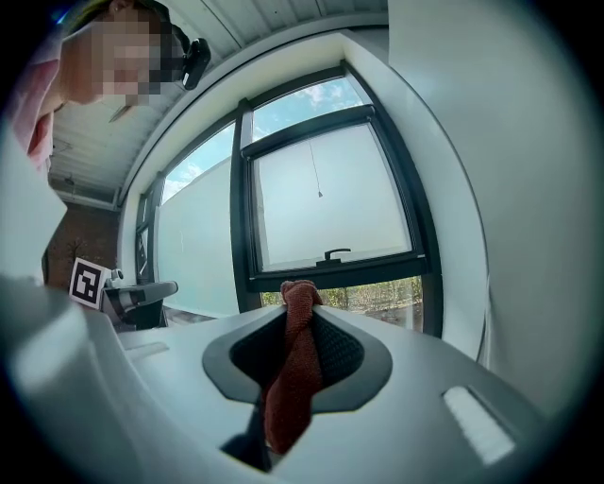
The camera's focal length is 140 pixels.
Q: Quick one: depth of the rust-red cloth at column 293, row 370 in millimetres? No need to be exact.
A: 77
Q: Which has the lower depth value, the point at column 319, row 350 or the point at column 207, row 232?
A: point at column 319, row 350
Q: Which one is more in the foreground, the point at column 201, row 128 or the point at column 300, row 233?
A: point at column 300, row 233
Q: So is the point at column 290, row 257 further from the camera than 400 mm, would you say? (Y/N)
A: Y
